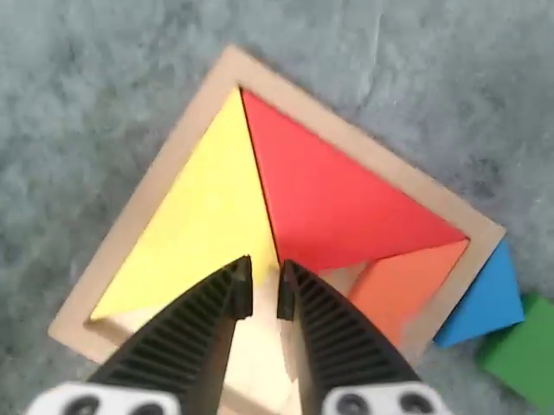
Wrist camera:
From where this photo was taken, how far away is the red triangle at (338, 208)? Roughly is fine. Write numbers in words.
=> fourteen centimetres
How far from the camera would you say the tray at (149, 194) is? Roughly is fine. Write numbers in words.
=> fourteen centimetres
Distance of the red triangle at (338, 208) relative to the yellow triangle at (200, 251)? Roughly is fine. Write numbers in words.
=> five centimetres
